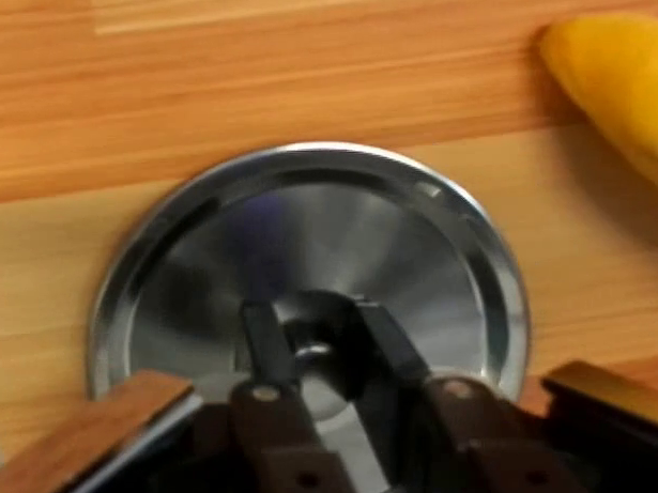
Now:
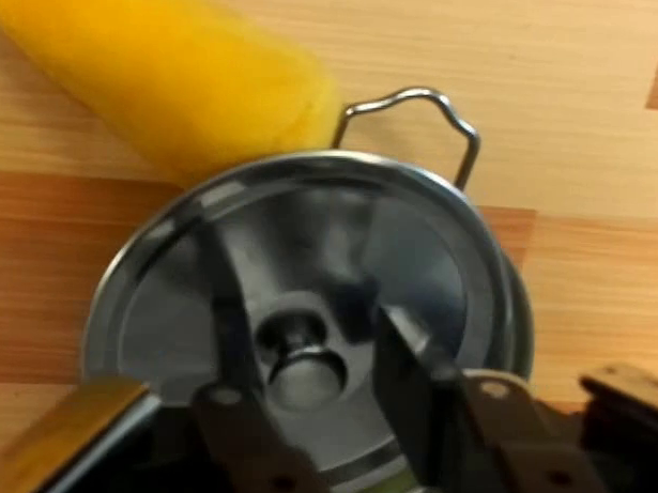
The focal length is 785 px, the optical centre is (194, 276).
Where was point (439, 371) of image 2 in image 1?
on the gripper
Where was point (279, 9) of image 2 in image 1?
out of view
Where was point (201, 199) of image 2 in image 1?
moved
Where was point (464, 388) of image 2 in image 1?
on the gripper
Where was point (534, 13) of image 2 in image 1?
out of view
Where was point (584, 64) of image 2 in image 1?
out of view
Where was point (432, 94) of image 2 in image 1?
out of view
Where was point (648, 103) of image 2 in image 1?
out of view
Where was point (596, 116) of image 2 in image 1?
out of view
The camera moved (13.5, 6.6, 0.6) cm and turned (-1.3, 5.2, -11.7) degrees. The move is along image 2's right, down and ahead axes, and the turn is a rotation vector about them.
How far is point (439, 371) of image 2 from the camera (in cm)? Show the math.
In image 1: it moves with the camera, so can't triangulate
Depth by eye ≈ 13.4 cm
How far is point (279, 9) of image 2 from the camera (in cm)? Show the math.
In image 1: out of view, so can't triangulate
Depth by eye ≈ 19.2 cm
